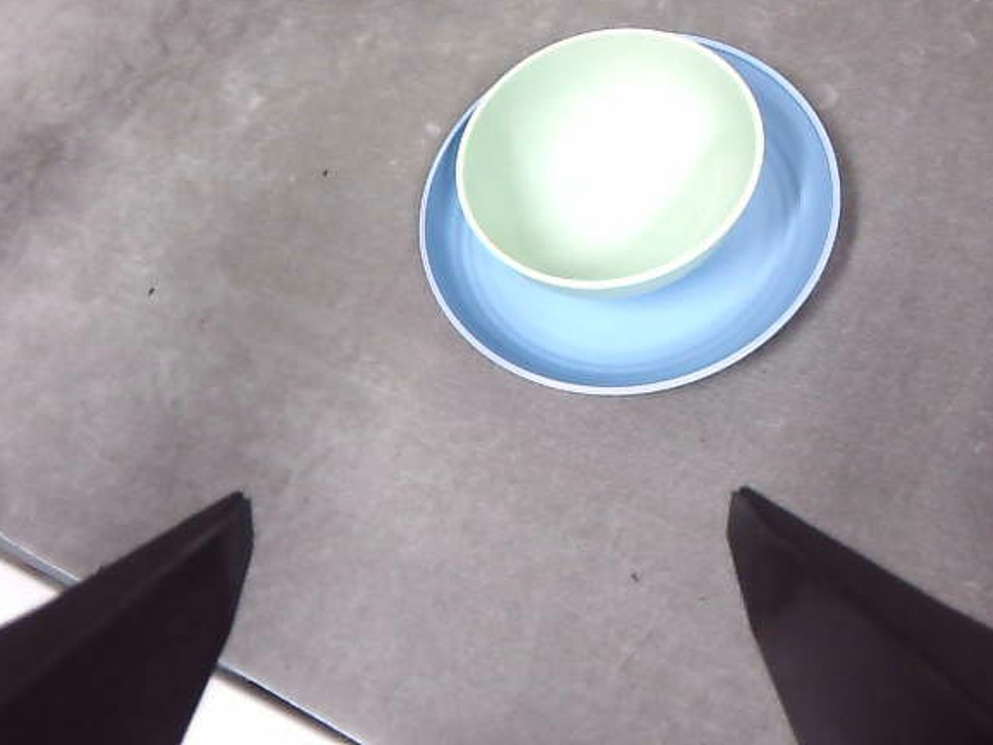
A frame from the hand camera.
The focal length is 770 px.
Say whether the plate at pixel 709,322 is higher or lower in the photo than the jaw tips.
higher
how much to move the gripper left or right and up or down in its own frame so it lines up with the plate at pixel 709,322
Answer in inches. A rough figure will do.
right 4 / down 2
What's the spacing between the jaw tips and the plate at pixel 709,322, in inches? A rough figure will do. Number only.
10
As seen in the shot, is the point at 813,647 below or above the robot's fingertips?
below
